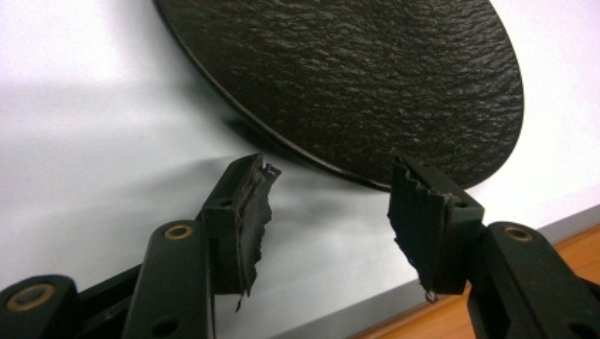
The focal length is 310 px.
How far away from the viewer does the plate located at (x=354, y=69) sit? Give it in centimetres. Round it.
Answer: 15 centimetres.
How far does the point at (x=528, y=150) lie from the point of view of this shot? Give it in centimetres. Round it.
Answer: 20 centimetres.
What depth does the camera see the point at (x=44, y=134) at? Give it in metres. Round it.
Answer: 0.10 metres.
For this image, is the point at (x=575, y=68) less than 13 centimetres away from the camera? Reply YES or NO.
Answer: NO.
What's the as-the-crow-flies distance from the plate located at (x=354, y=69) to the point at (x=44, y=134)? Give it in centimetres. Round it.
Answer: 12 centimetres.
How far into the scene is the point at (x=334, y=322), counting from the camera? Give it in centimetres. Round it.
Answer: 11 centimetres.
